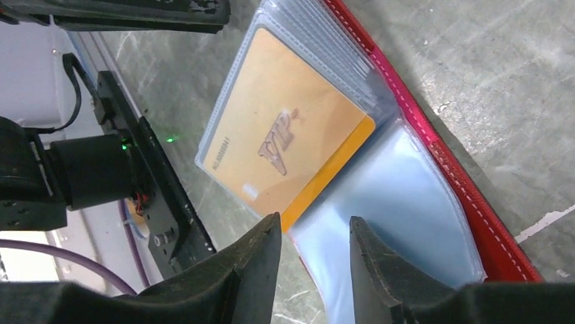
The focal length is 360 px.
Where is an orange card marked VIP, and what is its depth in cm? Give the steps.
Pixel: (292, 131)
Edges: (230, 94), (331, 179)
Size in pixels = √((331 − 230)² + (179 − 94)²) = 132 px
Actual size ≈ 5.2 cm
Distance from the camera = focal length × actual size / size in pixels = 360 × 5.2 / 132 = 14.2 cm
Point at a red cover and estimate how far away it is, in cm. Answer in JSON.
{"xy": [506, 263], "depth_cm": 11.8}
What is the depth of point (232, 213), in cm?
24.9
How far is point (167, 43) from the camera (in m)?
0.264
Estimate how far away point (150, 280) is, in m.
0.417
